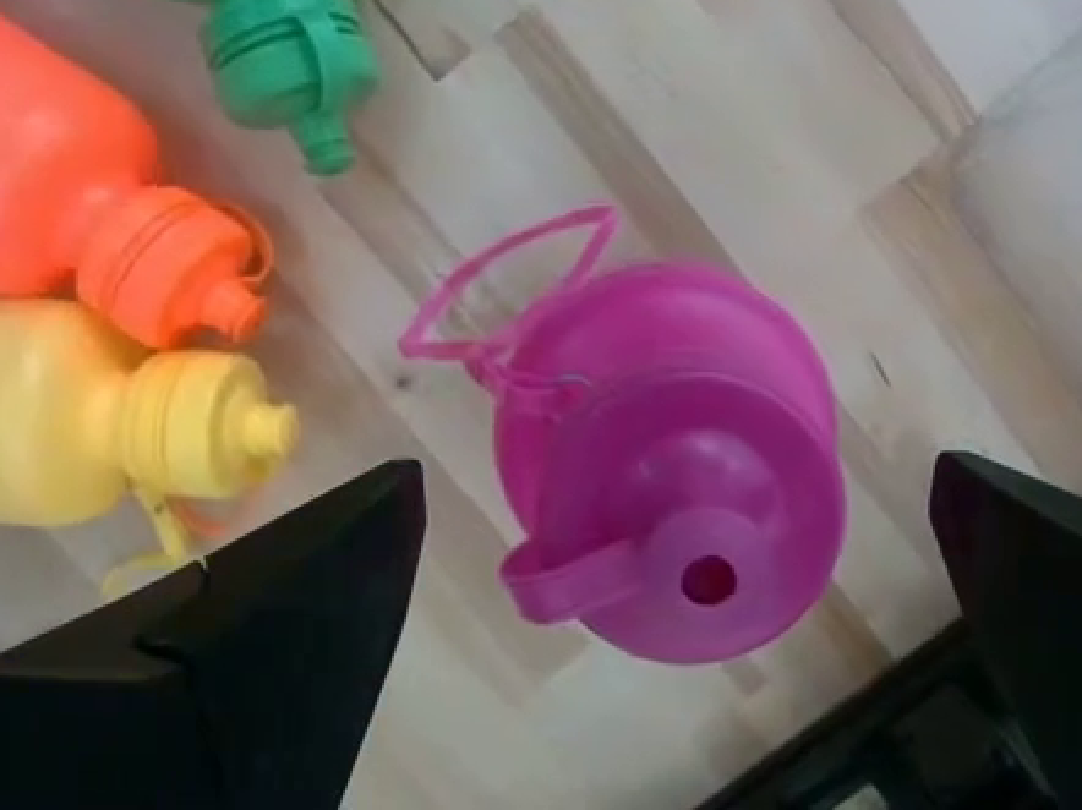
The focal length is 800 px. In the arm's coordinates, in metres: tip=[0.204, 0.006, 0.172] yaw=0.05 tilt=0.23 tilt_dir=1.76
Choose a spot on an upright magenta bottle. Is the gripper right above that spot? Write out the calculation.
Upright magenta bottle: pixel (676, 480)
Spot straight below the gripper: (700, 505)
Gap right in the image ~ -0.003 m
Gap up in the image ~ 0.003 m
Image right, in the arm's axes = (cos(yaw), sin(yaw)) = (cos(0.05), sin(0.05)) = (0.999, 0.050)
Image up, in the arm's axes = (-sin(yaw), cos(yaw)) = (-0.050, 0.999)
Move = gap right * image right + gap up * image up = -0.003 * (0.999, 0.050) + 0.003 * (-0.050, 0.999) = (-0.003, 0.003) m
Target = tip + move = (0.204, 0.006) + (-0.003, 0.003) = (0.201, 0.009) m
Length of the move = sqrt((-0.003)**2 + 0.003**2) = 0.004 m
Lined up (within 0.02 m)? 0.004 < 0.02, so yes
